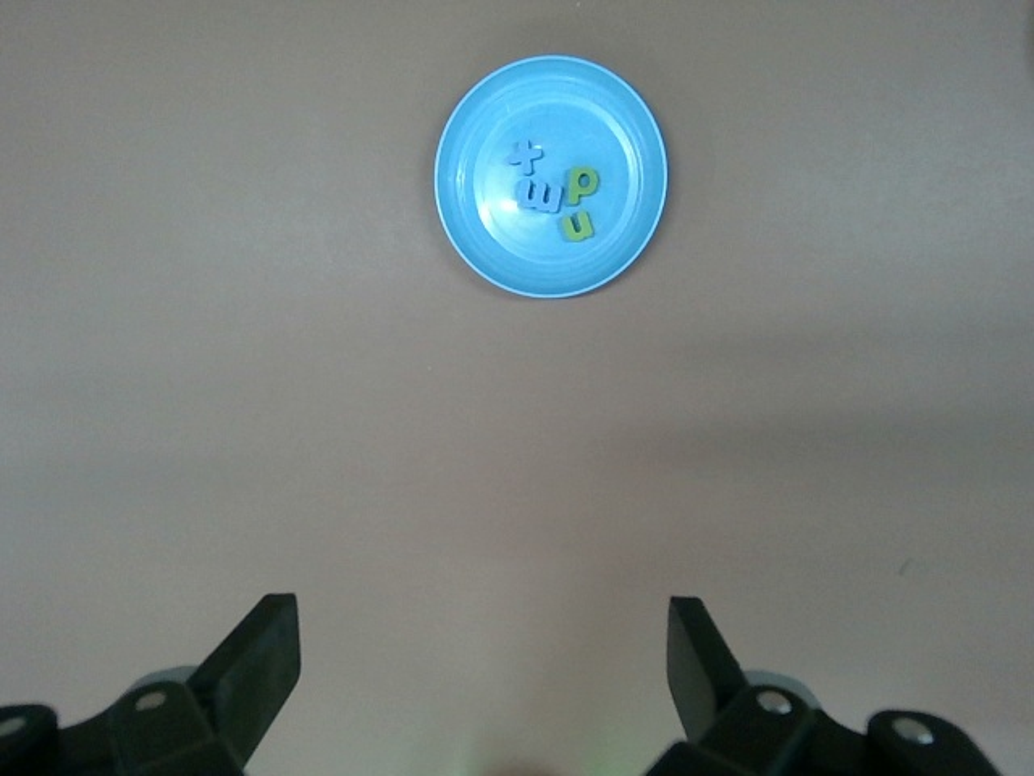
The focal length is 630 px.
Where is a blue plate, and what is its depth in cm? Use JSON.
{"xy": [551, 165], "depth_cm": 54.9}
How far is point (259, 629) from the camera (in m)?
0.130
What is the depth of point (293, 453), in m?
0.622
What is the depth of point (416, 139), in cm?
55.8
